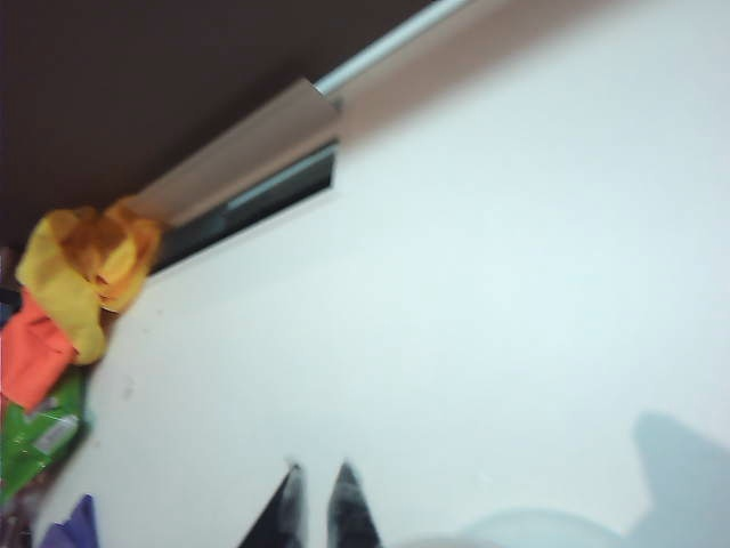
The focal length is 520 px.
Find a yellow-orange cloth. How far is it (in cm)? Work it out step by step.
Pixel: (87, 259)
Opposite edges: (52, 319), (121, 200)
Apparent span = sqrt((121 - 52)**2 + (319 - 200)**2) = 138 px
True span ~ 18.0 cm
Depth = focal length * true span / apparent span = 520 * 18.0 / 138 = 67.8 cm
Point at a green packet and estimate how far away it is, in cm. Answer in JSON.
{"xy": [39, 436], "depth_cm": 60.5}
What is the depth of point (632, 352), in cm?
25.5
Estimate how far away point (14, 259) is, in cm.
89.0
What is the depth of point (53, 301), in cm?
66.0
